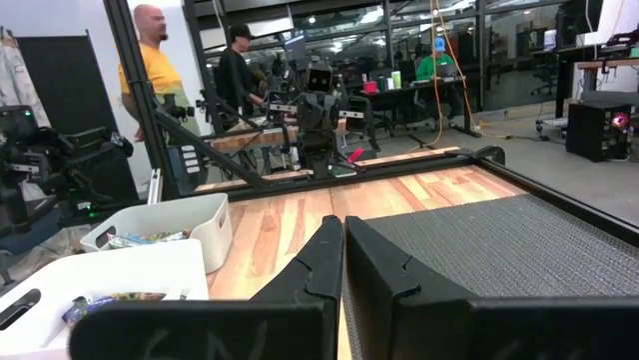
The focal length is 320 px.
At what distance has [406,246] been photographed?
47.0 centimetres

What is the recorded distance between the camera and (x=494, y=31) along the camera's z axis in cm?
441.6

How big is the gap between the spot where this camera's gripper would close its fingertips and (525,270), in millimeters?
368

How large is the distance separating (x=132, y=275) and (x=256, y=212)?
0.996 ft

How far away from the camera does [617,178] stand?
2.527 meters

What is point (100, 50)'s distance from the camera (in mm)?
2740

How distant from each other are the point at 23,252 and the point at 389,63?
4357mm

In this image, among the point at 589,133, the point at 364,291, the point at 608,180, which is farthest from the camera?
the point at 589,133

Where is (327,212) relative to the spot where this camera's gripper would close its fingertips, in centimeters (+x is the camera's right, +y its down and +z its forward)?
(1.0, 5.0, 52.0)

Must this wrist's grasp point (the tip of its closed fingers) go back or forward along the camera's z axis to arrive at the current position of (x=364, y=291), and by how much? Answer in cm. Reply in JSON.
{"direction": "back", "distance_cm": 3.2}

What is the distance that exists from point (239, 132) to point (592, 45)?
388.2cm

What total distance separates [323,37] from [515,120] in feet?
10.085

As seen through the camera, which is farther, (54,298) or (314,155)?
(314,155)

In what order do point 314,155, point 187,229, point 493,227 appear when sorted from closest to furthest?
1. point 493,227
2. point 187,229
3. point 314,155

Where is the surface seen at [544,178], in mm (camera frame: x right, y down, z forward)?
(1930, 13, 2735)

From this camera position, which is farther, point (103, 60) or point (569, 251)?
point (103, 60)

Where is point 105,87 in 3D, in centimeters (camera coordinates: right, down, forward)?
(-176.2, -74.4, 268.5)

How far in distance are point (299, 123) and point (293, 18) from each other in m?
4.672

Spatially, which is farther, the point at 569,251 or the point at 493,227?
the point at 493,227

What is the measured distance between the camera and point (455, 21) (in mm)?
4410

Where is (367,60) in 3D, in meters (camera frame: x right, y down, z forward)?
(0.720, -1.649, 4.602)

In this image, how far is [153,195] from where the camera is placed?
2.303 ft

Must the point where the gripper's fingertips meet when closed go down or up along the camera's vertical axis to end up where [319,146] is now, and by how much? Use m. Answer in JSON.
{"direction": "up", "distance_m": 0.089}

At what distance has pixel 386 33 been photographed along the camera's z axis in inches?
177.49

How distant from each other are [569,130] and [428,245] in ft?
11.977

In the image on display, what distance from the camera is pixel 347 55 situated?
4642 millimetres

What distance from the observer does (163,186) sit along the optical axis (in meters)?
0.747
